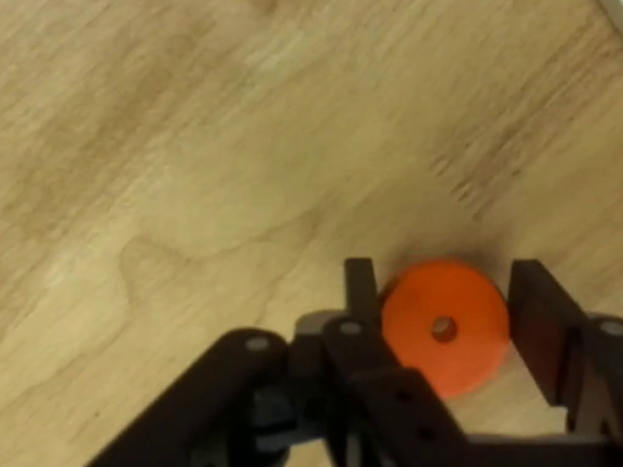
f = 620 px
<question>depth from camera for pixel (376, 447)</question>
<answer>88 millimetres</answer>
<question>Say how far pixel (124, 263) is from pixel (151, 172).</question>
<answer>31 millimetres</answer>
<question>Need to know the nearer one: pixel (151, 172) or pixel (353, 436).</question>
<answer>pixel (353, 436)</answer>
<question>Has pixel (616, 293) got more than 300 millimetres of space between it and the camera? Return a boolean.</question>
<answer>false</answer>
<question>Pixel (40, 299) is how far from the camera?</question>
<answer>204 millimetres</answer>
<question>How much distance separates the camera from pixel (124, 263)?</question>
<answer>198 millimetres</answer>
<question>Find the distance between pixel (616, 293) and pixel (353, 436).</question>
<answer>115 millimetres</answer>
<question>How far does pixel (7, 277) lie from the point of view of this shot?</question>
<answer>204 millimetres</answer>
